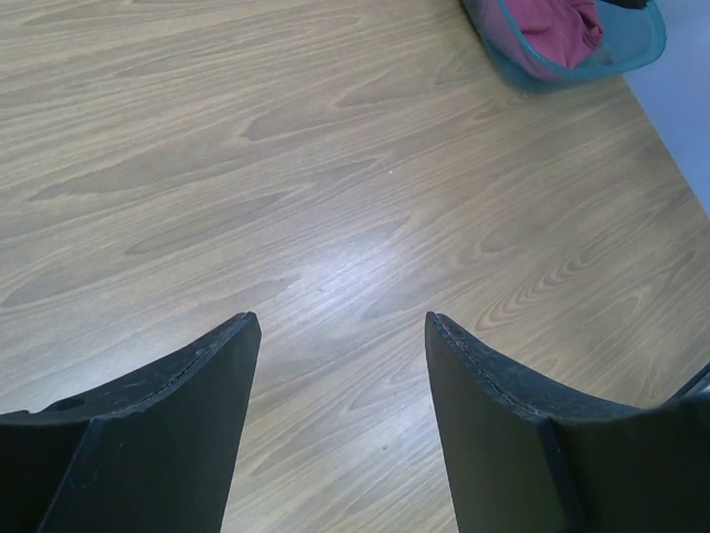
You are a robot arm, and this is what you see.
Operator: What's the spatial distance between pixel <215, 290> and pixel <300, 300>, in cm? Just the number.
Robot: 8
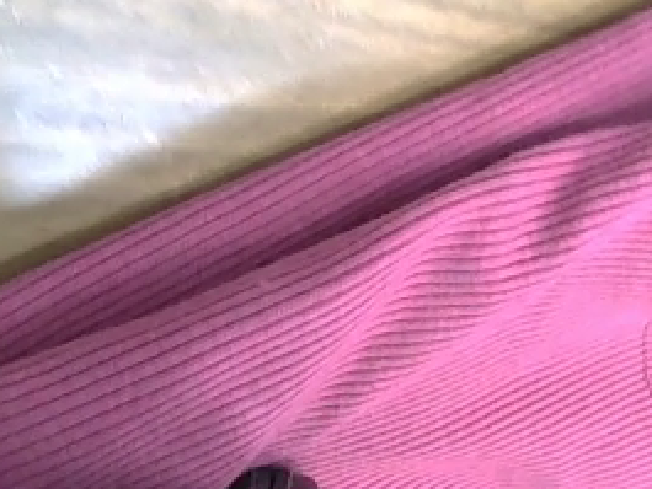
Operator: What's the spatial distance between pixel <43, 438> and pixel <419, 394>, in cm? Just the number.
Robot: 7
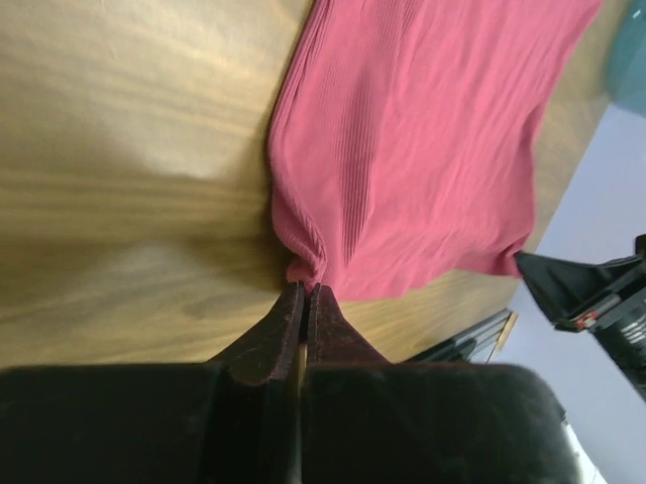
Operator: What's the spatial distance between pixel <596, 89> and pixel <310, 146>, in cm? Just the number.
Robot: 57
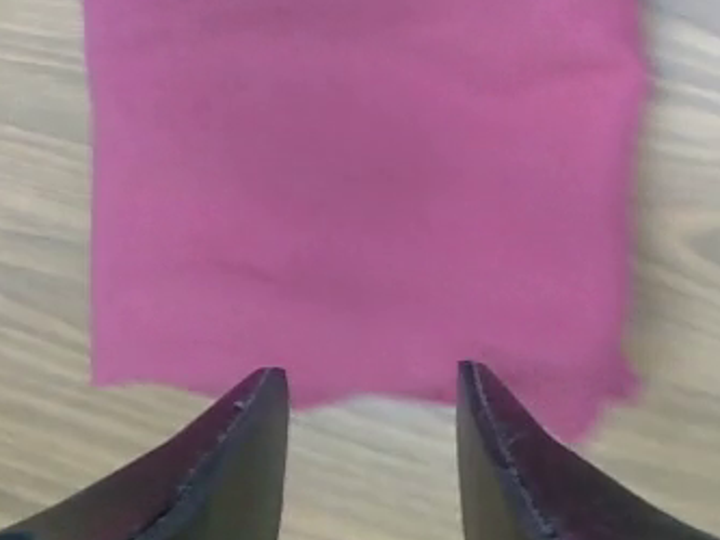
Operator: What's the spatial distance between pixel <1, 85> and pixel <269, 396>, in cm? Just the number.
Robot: 23
